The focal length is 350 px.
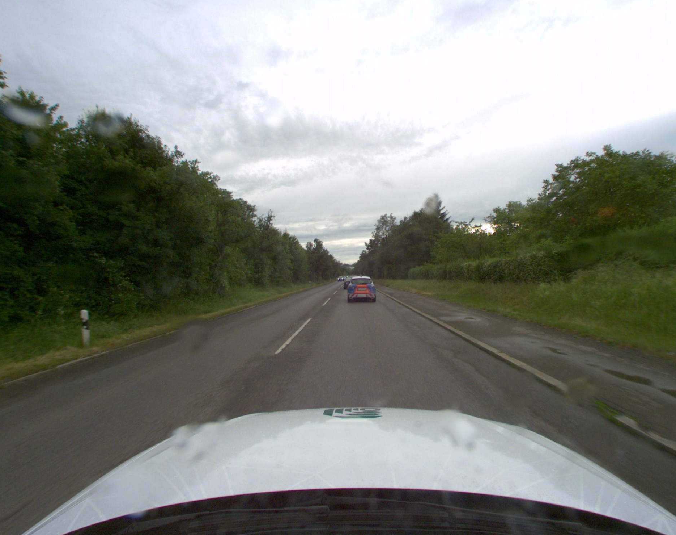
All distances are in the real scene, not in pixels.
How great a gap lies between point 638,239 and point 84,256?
2194 centimetres

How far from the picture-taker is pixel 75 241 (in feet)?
42.9

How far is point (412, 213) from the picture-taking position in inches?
2170

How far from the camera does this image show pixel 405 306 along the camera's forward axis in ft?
55.2

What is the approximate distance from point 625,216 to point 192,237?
26723 mm

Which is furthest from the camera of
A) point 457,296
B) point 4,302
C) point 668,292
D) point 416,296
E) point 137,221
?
point 416,296

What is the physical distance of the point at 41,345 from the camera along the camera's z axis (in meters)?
9.63

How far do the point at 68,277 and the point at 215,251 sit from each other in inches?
561

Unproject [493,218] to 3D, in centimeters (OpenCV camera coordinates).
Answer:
(1664, -517, 3711)

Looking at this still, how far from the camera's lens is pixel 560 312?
1131 cm

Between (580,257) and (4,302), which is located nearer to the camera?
(4,302)

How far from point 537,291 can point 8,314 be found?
1857 cm

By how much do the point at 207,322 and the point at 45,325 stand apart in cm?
504

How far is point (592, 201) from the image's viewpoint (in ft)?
68.8

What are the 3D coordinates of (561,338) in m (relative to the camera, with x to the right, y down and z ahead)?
(4.69, 1.48, 7.19)

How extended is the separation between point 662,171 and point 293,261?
4991cm

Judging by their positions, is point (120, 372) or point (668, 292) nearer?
point (120, 372)

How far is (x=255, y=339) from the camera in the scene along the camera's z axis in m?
9.03

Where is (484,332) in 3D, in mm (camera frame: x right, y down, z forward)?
(3619, 1575, 8502)

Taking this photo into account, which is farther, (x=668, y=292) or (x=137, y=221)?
(x=137, y=221)

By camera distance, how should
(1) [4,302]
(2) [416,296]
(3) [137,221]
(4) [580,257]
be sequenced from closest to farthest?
(1) [4,302], (3) [137,221], (4) [580,257], (2) [416,296]

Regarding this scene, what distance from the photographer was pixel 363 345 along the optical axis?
7762 millimetres

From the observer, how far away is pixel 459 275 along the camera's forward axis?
27.4 meters
